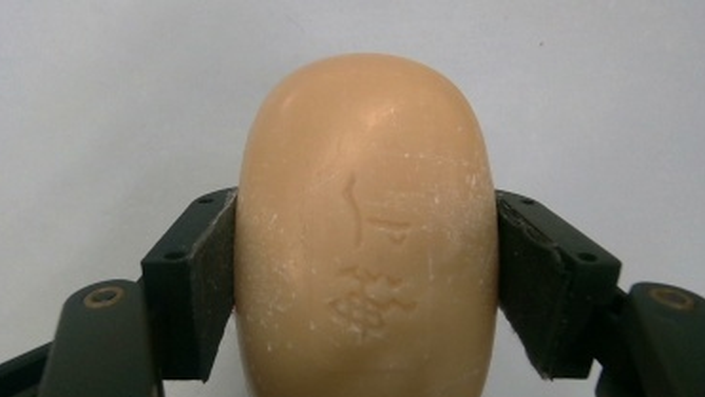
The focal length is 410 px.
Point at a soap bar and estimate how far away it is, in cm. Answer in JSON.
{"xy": [367, 244], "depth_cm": 7.5}
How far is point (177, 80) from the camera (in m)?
0.172
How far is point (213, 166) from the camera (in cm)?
16.7
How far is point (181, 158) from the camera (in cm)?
16.7
